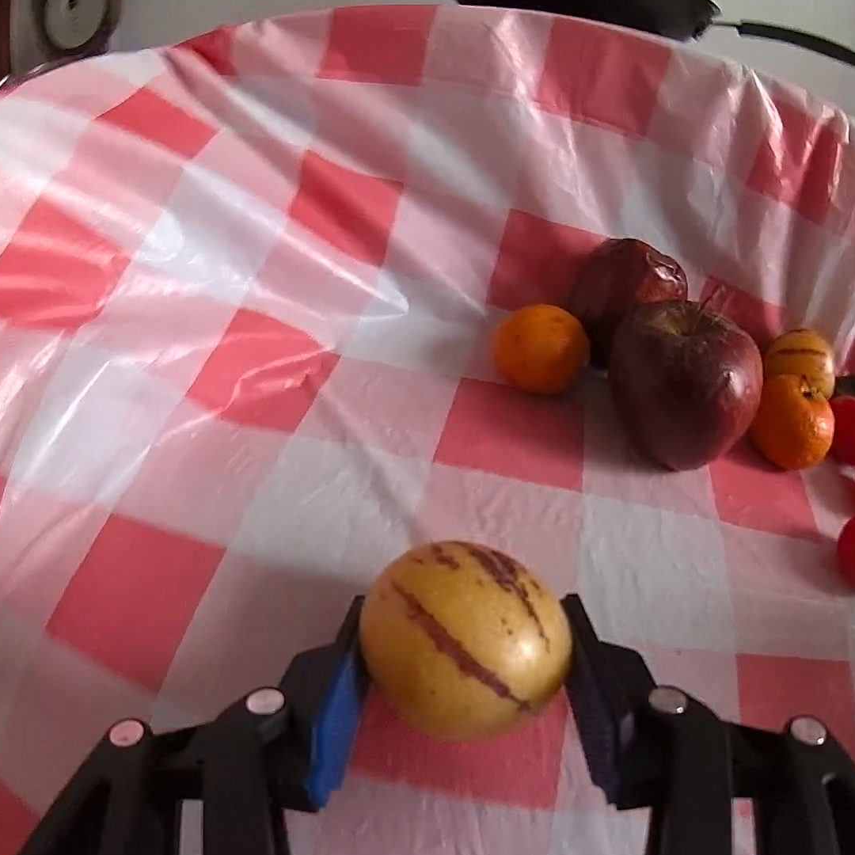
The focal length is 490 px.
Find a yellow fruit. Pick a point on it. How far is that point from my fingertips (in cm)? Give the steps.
Where the fingertips would meet: at (468, 617), depth ≈ 13.1 cm
Yellow fruit: at (465, 639), depth ≈ 8.6 cm
Forward = object depth - fingertip depth = 8.6 - 13.1 = -4.5 cm
Right of the fingertips ≈ 0.0 cm
Down from the fingertips ≈ -0.8 cm
Distance = √(forward² + right² + down²) = √((-4.5)² + 0.0² + (-0.8)²) = 4.6 cm
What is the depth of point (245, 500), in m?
0.159
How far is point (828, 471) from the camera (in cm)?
20.3
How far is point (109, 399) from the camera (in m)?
0.140
